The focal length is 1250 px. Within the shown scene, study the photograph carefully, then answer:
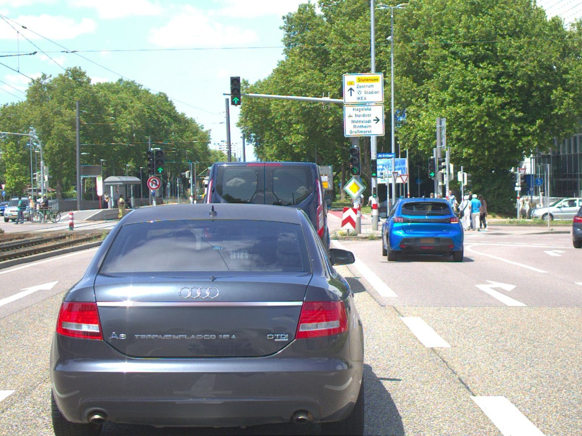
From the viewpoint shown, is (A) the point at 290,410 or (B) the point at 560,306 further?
(B) the point at 560,306

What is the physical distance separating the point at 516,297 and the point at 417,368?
770 centimetres

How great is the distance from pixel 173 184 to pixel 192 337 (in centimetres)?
4794

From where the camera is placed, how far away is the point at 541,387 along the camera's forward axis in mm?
9765

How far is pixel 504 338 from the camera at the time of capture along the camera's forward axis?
1320cm

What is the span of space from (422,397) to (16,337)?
214 inches

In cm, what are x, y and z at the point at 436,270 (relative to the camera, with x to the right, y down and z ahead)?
(288, 103, 2461)

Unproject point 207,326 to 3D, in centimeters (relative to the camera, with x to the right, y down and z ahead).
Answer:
(-44, 57, 660)

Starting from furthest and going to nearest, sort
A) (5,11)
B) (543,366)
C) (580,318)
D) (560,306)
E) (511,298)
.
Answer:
(5,11) > (511,298) > (560,306) > (580,318) > (543,366)

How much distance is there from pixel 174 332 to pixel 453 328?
7681mm

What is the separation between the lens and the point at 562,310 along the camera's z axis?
53.5 ft

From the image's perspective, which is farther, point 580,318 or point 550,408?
point 580,318

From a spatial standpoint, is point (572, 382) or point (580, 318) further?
point (580, 318)

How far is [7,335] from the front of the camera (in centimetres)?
1327

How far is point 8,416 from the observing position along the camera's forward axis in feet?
27.4

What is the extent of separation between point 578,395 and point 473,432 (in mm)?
1757

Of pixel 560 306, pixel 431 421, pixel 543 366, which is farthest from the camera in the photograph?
pixel 560 306

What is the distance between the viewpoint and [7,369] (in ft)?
35.2

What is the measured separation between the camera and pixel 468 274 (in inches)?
926

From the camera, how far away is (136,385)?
654 cm

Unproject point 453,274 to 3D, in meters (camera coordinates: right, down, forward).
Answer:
(3.03, 1.06, 23.28)

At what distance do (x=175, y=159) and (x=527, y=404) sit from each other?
46084mm

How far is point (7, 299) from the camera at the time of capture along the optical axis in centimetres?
1793
